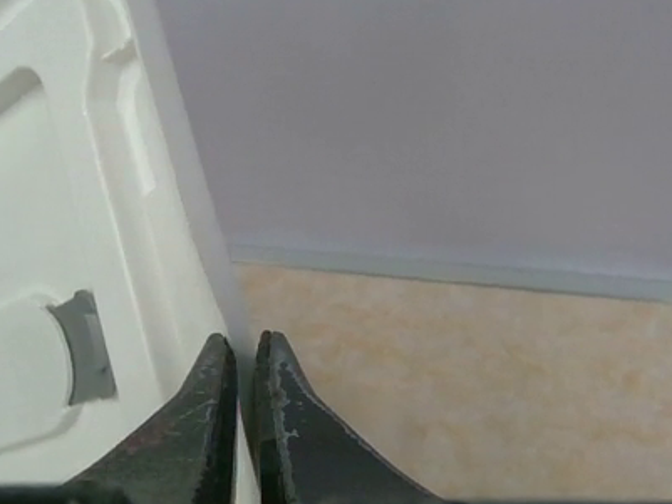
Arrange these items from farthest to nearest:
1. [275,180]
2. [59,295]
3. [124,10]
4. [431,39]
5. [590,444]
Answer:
[275,180] > [590,444] > [431,39] > [59,295] > [124,10]

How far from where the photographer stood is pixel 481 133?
1.991 ft

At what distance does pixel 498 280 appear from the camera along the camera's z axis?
0.710 m

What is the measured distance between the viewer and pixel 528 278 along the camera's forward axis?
27.72 inches

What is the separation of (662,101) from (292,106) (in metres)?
0.289

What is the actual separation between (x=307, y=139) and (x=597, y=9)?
0.867 feet

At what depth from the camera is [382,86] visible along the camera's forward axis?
0.593 metres

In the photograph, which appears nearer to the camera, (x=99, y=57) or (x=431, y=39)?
(x=99, y=57)

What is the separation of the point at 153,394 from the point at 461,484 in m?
0.479

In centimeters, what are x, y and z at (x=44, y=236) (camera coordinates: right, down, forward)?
(-8.3, -0.4, 19.9)

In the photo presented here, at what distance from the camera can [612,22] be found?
1.662 ft

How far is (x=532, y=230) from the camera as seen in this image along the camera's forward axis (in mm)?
680

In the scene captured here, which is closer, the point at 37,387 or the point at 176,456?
the point at 176,456

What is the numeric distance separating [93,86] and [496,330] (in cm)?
55.6

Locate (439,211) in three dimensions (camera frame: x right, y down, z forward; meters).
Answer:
(0.095, -0.038, 0.691)

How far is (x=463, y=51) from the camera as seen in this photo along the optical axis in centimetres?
55.0

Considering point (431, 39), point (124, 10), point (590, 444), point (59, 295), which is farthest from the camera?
point (590, 444)

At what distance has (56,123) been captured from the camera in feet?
0.585

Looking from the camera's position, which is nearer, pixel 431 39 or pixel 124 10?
pixel 124 10

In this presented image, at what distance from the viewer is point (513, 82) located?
561 mm

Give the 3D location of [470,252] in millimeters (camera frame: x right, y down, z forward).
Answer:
(129, 0, 723)

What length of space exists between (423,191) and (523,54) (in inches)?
6.75

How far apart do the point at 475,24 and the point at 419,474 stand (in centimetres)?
35.5
